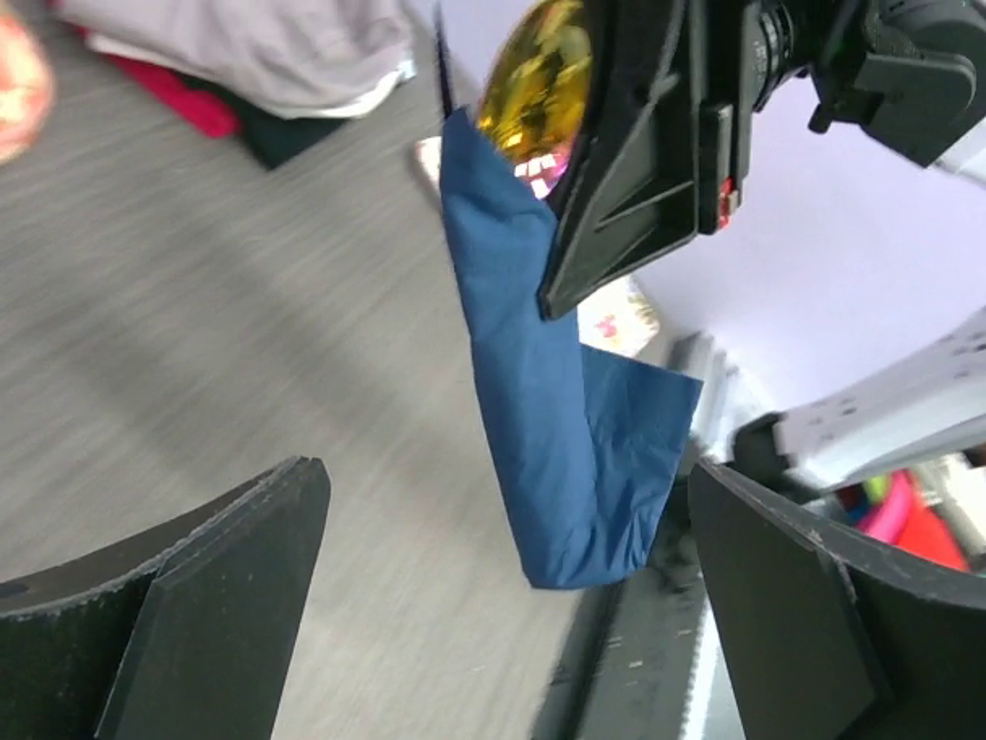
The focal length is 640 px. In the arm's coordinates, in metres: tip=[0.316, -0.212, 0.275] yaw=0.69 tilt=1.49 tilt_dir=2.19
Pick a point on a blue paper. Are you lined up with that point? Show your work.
Blue paper: at (586, 422)
Where the gripper would land if it went straight down: (177, 655)
Error right in the image ≈ 0.076 m
Error up in the image ≈ 0.063 m
Image right, in the arm's axes = (cos(yaw), sin(yaw)) = (cos(0.69), sin(0.69)) = (0.771, 0.637)
Image up, in the arm's axes = (-sin(yaw), cos(yaw)) = (-0.637, 0.771)
Move = error right * image right + error up * image up = 0.076 * (0.771, 0.637) + 0.063 * (-0.637, 0.771) = (0.018, 0.097) m
Goal = tip + move = (0.316, -0.212) + (0.018, 0.097) = (0.334, -0.115) m
Distance to move = sqrt(0.018^2 + 0.097^2) = 0.099 m
Lined up (within 0.02 m)? 0.099 >= 0.02, so no
